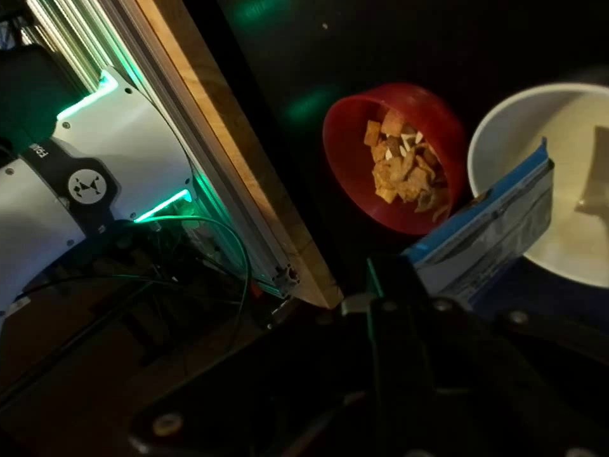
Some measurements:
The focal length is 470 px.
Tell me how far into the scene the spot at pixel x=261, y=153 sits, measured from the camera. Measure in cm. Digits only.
55.1
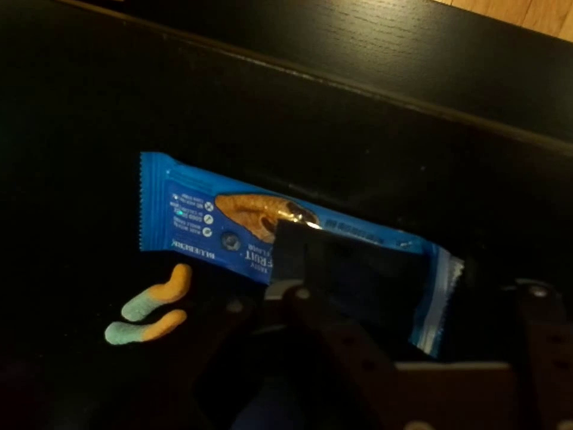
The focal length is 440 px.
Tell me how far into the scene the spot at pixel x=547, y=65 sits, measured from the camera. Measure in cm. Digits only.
38.7
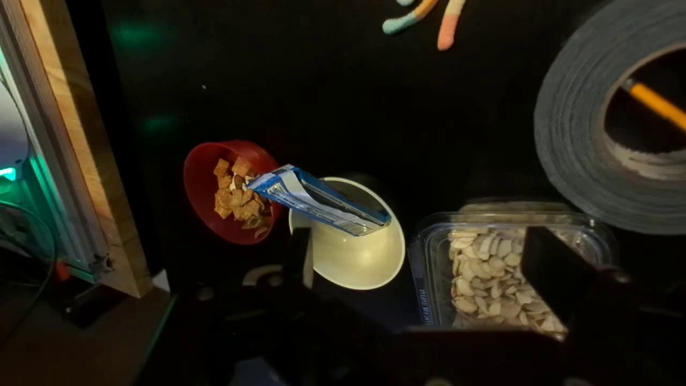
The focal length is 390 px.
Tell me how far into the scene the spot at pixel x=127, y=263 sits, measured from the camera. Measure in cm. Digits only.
60.0
